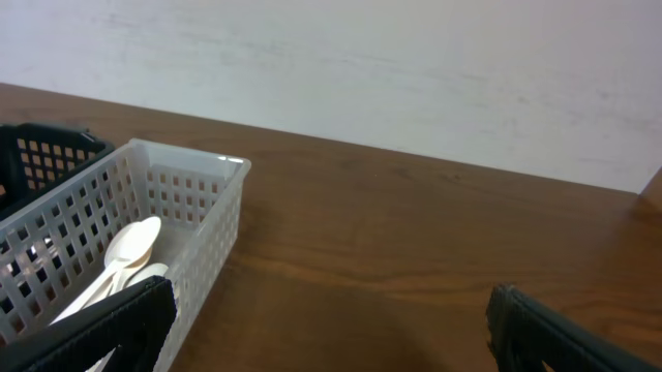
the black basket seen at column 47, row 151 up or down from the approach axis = down
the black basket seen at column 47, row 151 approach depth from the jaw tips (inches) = 10.3
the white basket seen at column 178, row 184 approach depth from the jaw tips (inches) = 9.1
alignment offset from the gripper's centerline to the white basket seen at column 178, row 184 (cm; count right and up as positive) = -15.1, -6.7
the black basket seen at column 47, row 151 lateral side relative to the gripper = left
